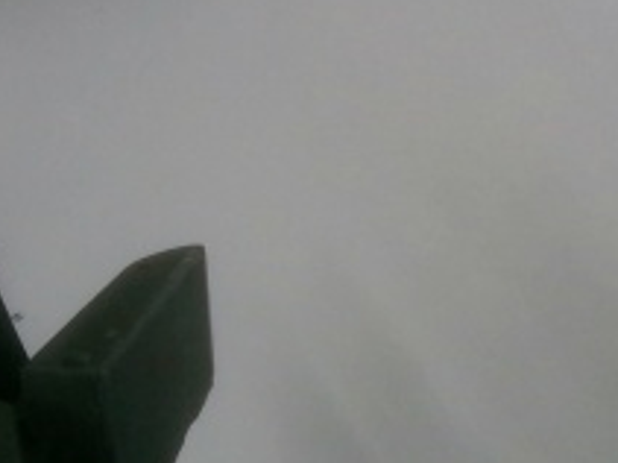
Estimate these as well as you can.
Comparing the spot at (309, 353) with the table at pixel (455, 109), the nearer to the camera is the spot at (309, 353).
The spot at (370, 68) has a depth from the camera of 265 millimeters.
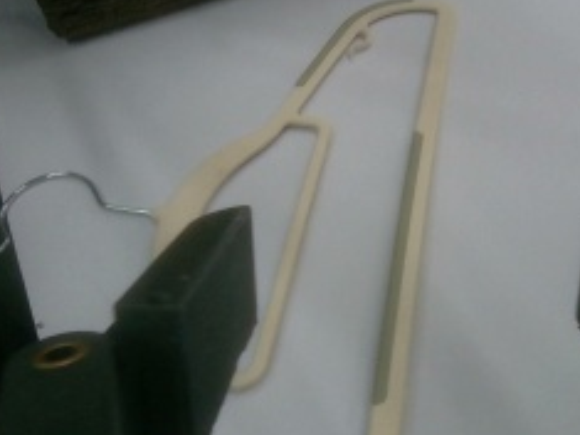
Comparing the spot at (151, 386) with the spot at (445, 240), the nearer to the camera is the spot at (151, 386).
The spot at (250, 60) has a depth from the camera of 347 millimeters.
